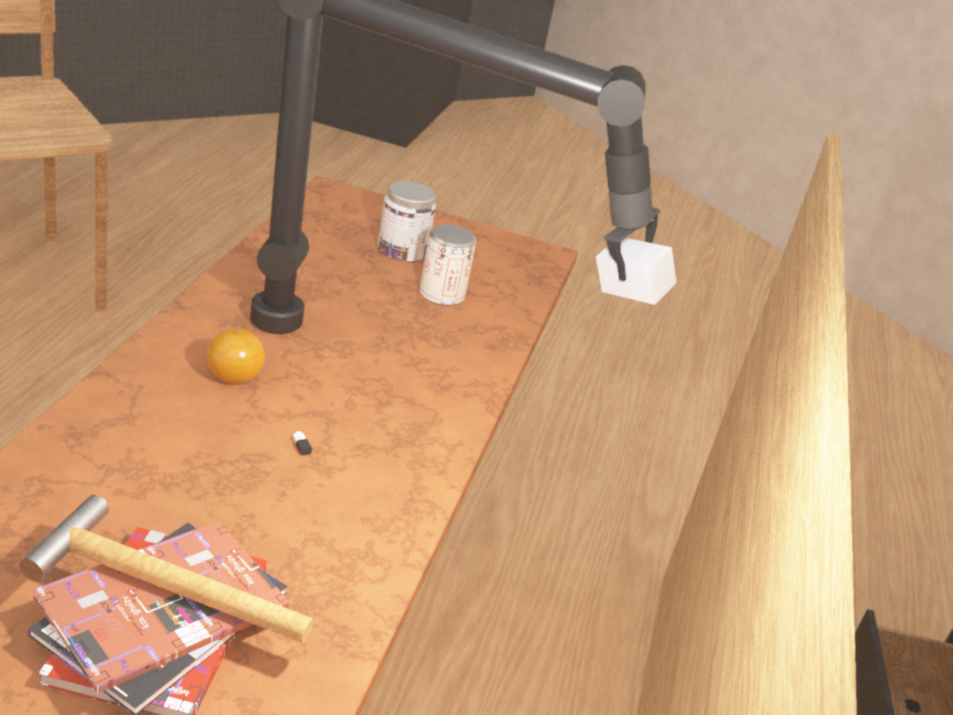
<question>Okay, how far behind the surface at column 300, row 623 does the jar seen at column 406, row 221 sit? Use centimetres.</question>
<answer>74 cm</answer>
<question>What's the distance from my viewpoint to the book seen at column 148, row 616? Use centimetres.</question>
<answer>107 cm</answer>
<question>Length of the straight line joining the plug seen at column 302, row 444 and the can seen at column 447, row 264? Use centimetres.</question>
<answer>45 cm</answer>
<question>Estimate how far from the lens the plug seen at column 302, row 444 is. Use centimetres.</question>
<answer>138 cm</answer>
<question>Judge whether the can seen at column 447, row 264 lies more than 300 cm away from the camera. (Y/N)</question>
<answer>N</answer>
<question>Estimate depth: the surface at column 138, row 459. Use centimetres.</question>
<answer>132 cm</answer>
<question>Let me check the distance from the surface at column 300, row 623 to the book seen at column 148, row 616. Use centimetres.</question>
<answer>15 cm</answer>
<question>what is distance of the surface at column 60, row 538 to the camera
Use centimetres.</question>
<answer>110 cm</answer>
